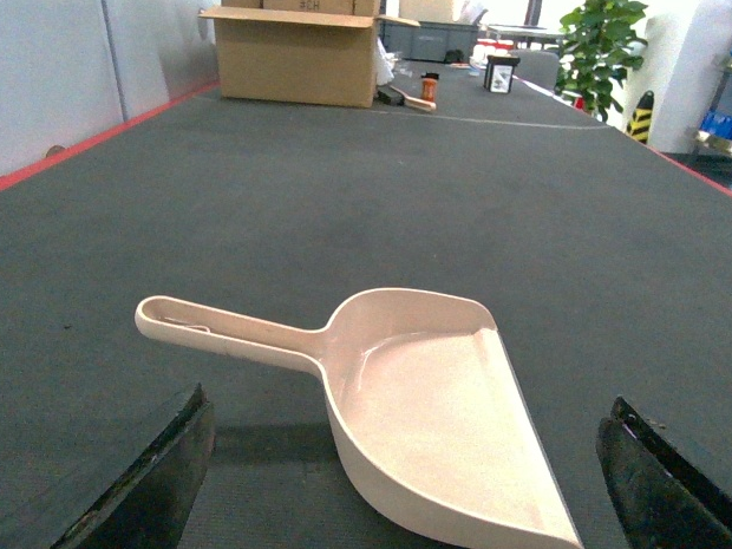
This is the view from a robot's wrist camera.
1. Would you say the point at (x=294, y=244) lies more than 30 centimeters from where the camera is?
Yes
2. please estimate depth for the tray @ (x=439, y=419)
(Unit: cm)
35.2
3. How much distance separates the camera from the point at (x=283, y=306) in cm?
48.1
4. Which one is farther, camera-wise: the point at (x=157, y=287) or the point at (x=405, y=374)?
point at (x=157, y=287)
5. 19 centimeters — is the point at (x=518, y=390) closer than that to the camera?
No
6. What depth does the camera see the point at (x=164, y=194) at in cm?
77.4
7. distance from camera to the point at (x=298, y=198) in cm?
77.1
8. The point at (x=518, y=390) from the tray @ (x=439, y=419), distance in cm?
7.9
